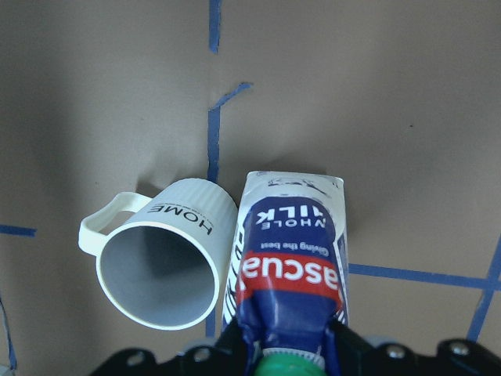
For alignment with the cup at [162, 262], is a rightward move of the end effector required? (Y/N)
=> N
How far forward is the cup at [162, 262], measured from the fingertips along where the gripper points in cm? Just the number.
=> 13.4
